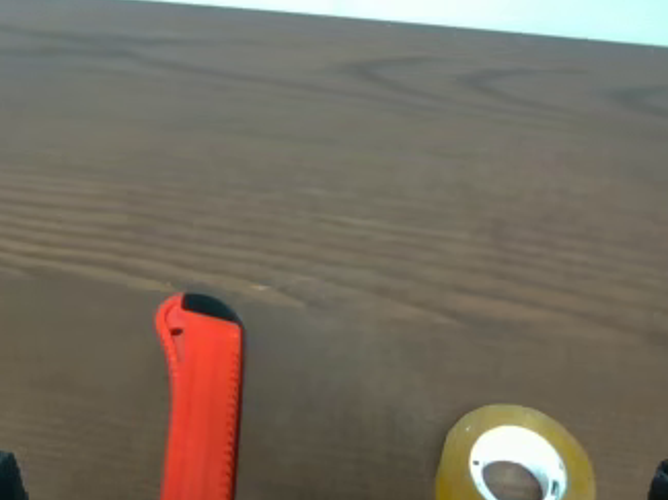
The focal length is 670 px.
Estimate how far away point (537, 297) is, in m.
0.329
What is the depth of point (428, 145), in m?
0.428
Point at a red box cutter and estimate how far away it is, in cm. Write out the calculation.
Pixel: (196, 451)
Endpoints: (164, 459), (234, 462)
Apparent size = √((234 − 164)² + (462 − 459)²) = 70 px
Actual size ≈ 2.5 cm
Depth = focal length × actual size ÷ apparent size = 670 × 2.5 ÷ 70 = 23.9 cm
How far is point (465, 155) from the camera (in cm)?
42.1
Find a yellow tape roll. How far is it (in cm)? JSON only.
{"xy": [514, 484], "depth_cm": 25.2}
